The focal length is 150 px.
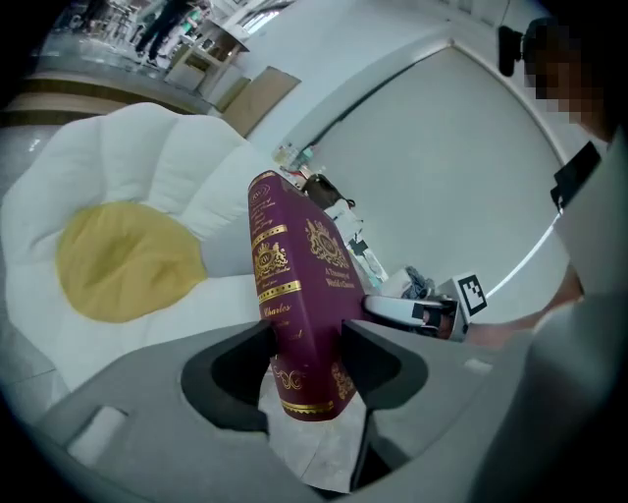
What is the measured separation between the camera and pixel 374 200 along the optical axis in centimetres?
96.7

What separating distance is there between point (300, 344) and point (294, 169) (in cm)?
119.5

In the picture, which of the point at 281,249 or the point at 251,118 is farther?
the point at 251,118

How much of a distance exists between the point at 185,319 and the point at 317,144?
53.99 inches

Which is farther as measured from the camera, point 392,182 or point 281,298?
point 392,182

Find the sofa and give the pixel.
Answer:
(129, 227)

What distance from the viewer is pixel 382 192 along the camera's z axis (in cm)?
93.6

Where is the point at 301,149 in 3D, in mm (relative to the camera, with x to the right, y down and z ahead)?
(-94, -784, 1039)

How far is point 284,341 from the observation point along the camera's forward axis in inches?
3.59

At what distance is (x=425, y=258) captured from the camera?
0.853 metres

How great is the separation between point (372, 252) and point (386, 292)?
11.30 inches

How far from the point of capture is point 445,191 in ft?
2.454

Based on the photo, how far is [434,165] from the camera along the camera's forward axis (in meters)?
0.757

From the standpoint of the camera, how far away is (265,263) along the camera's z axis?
0.109m

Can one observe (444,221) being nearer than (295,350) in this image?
No

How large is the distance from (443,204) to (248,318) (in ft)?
3.893

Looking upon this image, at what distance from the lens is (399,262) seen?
93.1cm

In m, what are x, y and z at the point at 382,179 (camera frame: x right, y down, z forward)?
(0.477, -0.488, 0.924)
